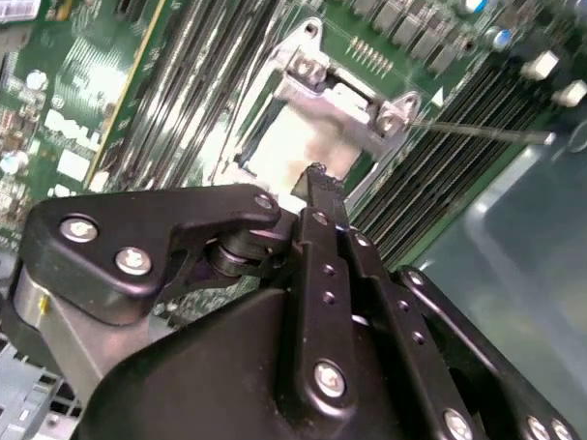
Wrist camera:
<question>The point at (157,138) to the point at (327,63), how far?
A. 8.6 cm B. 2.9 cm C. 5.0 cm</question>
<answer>A</answer>
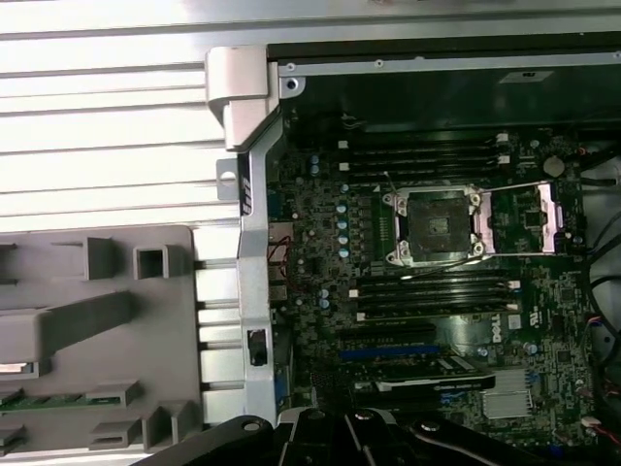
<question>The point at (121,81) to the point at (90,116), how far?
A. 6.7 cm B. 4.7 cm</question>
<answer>B</answer>
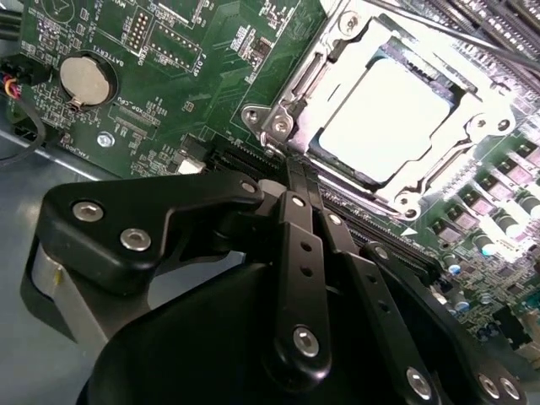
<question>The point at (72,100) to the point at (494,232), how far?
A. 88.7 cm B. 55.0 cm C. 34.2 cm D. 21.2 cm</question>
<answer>D</answer>
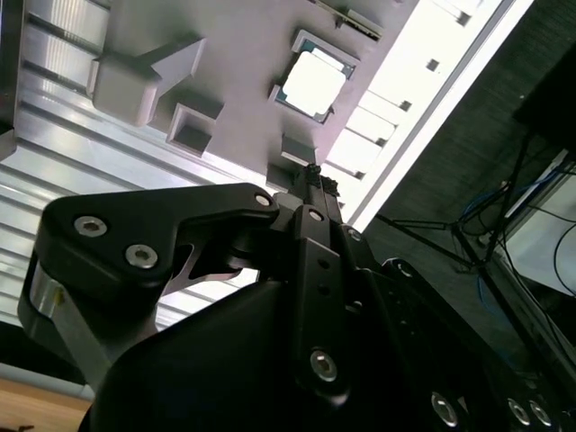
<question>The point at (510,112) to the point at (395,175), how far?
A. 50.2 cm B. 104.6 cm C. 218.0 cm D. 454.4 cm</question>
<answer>B</answer>
